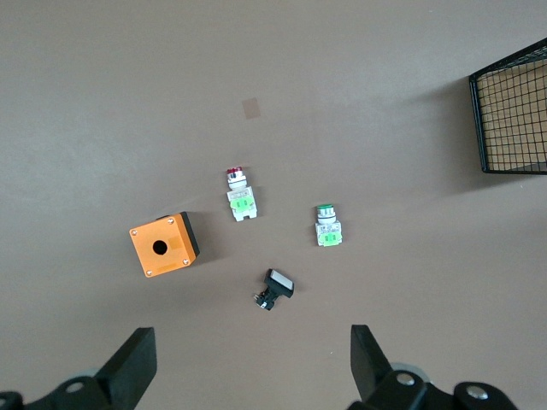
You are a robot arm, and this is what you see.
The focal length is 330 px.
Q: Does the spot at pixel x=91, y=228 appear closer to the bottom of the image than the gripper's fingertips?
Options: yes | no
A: no
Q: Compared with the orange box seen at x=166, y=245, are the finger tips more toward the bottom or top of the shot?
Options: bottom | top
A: bottom
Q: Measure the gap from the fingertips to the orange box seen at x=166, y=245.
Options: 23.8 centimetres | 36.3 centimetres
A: 36.3 centimetres
